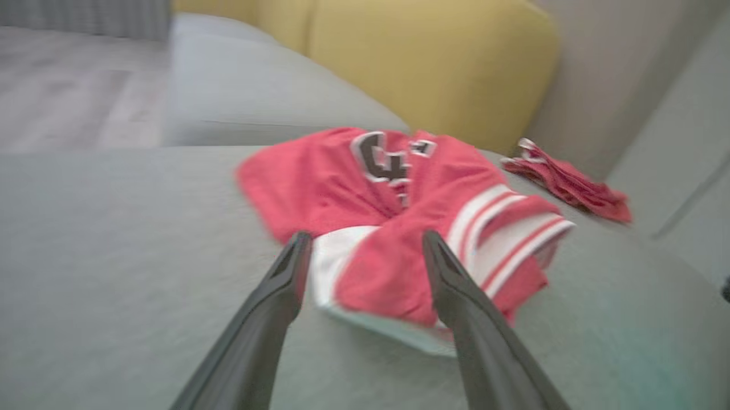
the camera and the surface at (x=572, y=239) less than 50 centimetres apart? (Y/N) Y
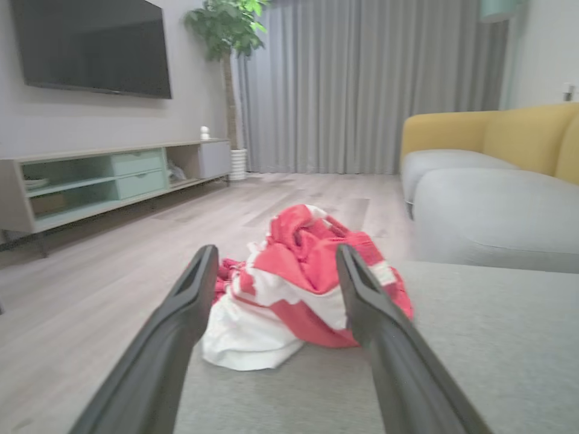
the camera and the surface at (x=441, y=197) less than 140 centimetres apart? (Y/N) Y
